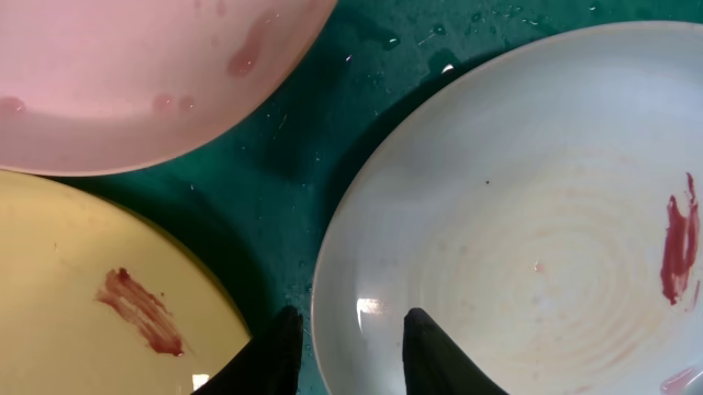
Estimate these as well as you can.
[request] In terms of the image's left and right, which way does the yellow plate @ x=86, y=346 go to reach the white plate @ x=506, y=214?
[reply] right
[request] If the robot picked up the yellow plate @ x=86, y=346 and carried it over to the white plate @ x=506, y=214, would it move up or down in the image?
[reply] up
